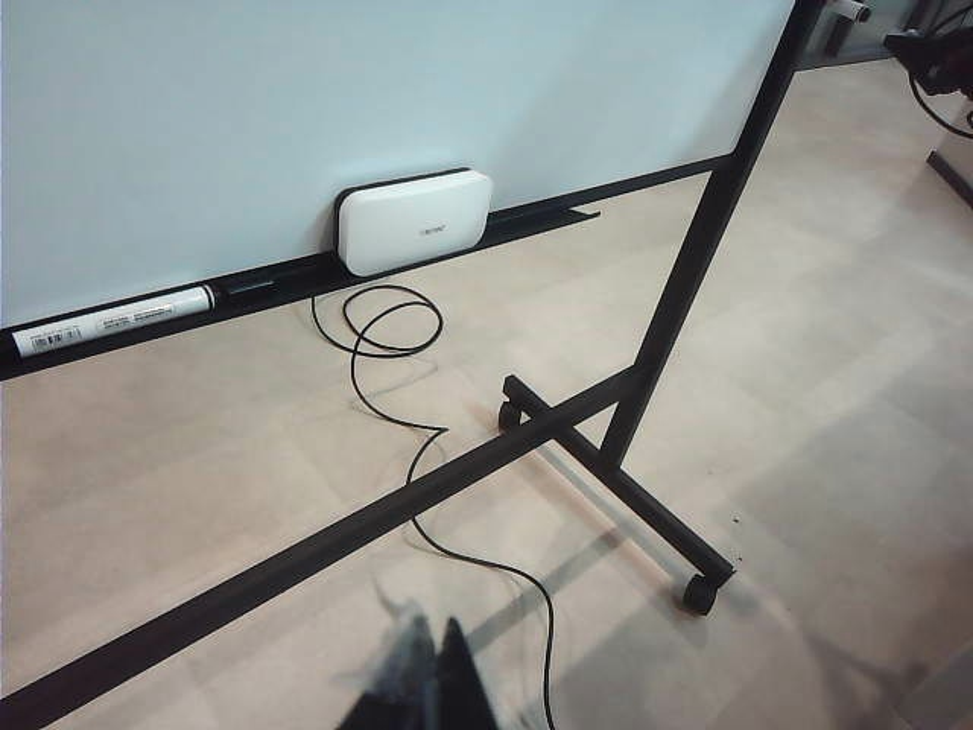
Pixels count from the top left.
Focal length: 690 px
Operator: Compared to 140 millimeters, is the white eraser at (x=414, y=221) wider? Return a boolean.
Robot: False
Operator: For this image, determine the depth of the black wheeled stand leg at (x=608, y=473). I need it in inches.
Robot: 47.0 inches.
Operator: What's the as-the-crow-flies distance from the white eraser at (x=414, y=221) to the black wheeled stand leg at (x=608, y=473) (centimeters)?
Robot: 79.5 centimeters.
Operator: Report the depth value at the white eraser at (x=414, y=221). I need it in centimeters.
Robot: 49.7 centimeters.
